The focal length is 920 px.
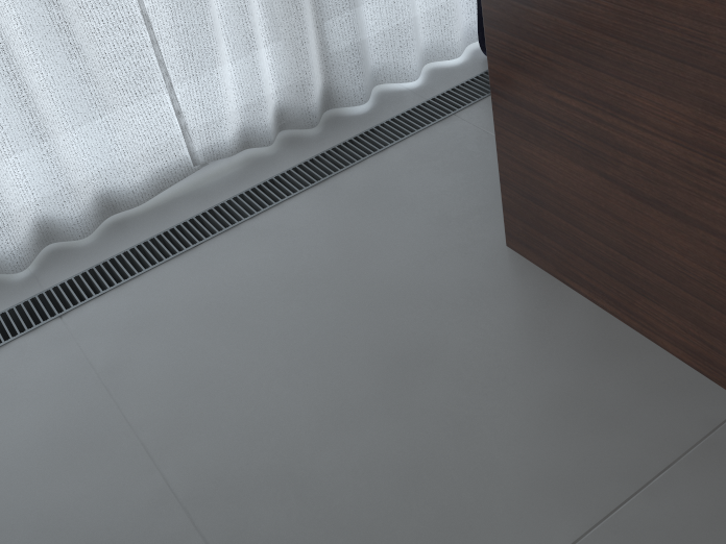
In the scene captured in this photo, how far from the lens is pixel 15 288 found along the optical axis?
2.05m

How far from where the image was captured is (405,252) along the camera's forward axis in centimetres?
192

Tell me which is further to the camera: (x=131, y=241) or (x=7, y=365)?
(x=131, y=241)

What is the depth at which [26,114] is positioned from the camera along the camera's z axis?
1.93 m

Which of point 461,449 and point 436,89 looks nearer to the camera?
point 461,449

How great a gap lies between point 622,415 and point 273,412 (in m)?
0.59

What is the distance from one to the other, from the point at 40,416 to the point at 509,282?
91cm

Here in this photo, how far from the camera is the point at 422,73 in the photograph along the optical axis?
8.22 feet

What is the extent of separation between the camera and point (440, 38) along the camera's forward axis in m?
2.47

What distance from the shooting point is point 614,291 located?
5.34 feet

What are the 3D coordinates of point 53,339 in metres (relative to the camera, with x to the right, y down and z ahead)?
(-0.62, 0.13, 1.90)

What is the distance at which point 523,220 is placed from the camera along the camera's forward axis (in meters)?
1.77

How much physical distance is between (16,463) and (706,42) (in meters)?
1.32

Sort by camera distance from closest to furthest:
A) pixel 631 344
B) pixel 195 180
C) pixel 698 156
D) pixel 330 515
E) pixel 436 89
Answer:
pixel 698 156
pixel 330 515
pixel 631 344
pixel 195 180
pixel 436 89

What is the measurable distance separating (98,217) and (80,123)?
0.78ft

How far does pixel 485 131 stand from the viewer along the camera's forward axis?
7.29ft

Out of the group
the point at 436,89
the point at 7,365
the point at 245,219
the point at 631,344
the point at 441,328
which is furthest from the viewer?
the point at 436,89

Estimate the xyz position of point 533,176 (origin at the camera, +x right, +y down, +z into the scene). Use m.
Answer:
(0.31, -0.17, 1.67)

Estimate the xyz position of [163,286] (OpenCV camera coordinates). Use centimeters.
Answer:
(-42, 3, 197)

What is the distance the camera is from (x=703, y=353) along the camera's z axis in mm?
1503

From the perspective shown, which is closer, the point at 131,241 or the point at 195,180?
the point at 131,241

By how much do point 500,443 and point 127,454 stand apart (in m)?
0.64

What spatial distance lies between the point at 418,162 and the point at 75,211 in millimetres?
793
